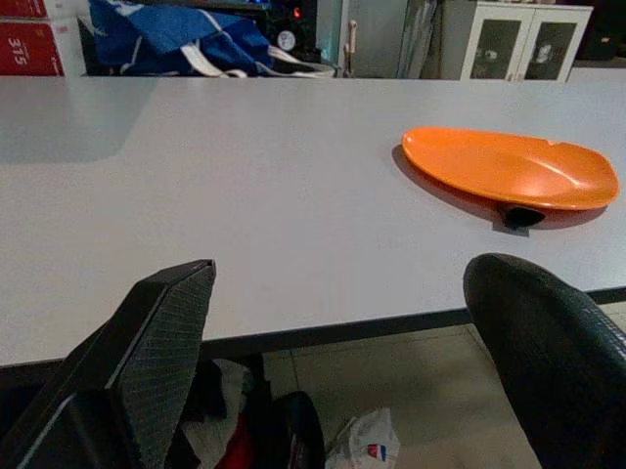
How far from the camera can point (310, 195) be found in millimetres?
374

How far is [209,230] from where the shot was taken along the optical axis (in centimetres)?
31.0

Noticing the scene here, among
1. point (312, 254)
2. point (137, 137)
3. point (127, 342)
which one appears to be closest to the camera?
point (127, 342)

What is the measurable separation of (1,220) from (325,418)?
81.3cm

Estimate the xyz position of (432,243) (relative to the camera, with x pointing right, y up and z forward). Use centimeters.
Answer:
(9.3, -0.7, 31.7)

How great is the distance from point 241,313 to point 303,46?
1.028 meters

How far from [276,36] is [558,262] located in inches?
37.76

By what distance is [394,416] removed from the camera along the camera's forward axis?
94.0cm

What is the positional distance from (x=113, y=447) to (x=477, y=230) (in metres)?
0.331

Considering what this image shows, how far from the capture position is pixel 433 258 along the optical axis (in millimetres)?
301

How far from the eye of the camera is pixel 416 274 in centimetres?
28.3

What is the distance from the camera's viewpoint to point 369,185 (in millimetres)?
403

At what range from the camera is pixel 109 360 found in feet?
0.200

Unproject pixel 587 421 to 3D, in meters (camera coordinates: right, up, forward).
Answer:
(0.042, -0.029, 0.062)

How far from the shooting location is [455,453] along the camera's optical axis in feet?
2.856

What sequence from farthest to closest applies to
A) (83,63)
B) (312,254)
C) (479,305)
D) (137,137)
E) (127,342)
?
(83,63)
(137,137)
(312,254)
(479,305)
(127,342)

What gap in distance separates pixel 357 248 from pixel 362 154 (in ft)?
0.656

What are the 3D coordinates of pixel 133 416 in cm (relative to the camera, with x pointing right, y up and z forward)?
(-2.9, -2.9, 6.2)

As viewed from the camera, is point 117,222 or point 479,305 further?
point 117,222

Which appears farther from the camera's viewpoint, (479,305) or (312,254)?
(312,254)

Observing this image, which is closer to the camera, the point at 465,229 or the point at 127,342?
the point at 127,342

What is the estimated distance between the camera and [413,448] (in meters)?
0.878
